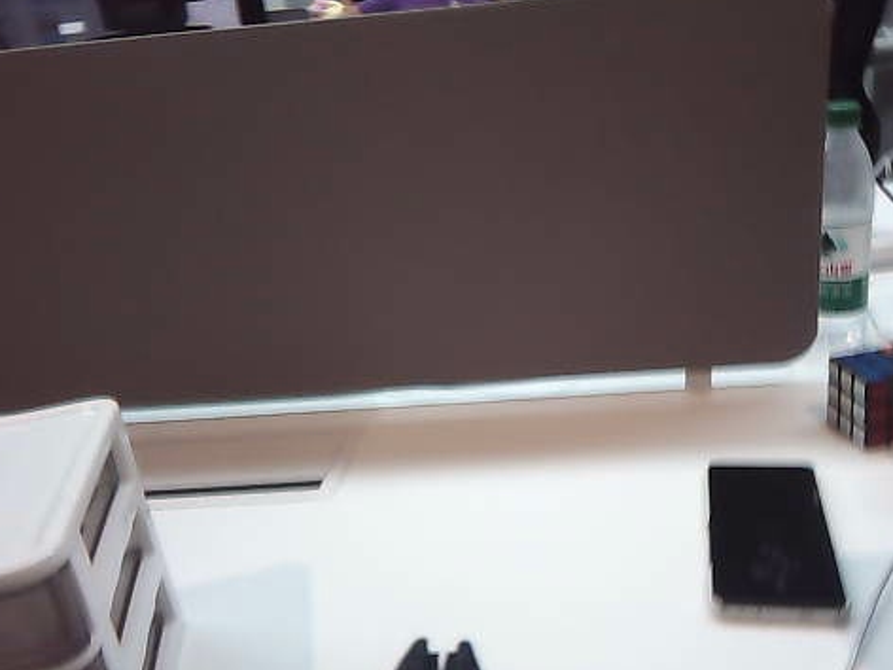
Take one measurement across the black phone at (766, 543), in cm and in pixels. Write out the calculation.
Real size ≈ 7.3 cm
Opposite edges: (708, 543), (831, 543)
Size in pixels = 831 - 708 = 123 px
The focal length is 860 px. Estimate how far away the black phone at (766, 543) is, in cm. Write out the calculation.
Depth = focal length × real size / size in pixels = 860 × 7.3 / 123 = 51.0 cm
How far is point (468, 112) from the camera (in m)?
0.654
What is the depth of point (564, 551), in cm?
55.8
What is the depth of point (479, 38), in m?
0.631
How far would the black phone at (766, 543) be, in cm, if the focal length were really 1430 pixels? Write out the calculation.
Depth = focal length × real size / size in pixels = 1430 × 7.3 / 123 = 84.9 cm
